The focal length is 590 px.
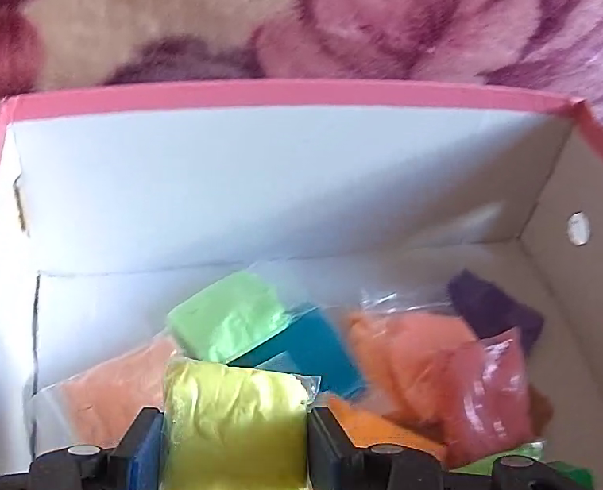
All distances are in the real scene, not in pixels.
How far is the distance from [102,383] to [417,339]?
13.7 centimetres

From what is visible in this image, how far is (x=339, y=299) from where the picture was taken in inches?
11.72

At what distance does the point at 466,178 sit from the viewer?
301 millimetres

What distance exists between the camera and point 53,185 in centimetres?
23.9

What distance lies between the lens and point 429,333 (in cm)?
26.2

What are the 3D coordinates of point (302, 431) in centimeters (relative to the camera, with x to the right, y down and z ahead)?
(0.1, 4.5, 13.9)

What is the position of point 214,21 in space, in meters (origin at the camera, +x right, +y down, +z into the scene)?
(-0.051, -0.137, 0.344)

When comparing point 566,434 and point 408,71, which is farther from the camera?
point 408,71

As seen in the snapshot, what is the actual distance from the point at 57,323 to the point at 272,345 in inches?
4.06

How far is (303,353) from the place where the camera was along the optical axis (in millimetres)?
251

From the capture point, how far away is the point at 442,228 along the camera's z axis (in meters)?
0.325

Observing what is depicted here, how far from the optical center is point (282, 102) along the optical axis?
0.241 meters

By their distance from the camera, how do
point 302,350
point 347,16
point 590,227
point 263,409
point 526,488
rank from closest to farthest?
point 526,488 < point 263,409 < point 302,350 < point 590,227 < point 347,16

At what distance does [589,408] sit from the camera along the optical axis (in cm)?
27.5

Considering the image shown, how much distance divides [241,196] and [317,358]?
81 millimetres

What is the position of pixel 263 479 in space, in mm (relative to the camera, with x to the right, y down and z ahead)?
(-8, 55, 132)

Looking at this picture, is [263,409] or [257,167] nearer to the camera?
[263,409]

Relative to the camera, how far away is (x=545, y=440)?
25.9 cm

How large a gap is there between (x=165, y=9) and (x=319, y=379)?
23.8 cm

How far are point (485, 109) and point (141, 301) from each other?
0.190 meters

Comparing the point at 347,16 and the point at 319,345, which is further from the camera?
the point at 347,16

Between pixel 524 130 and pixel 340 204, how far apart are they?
0.104 meters

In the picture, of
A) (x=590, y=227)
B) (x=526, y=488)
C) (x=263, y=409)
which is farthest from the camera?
(x=590, y=227)
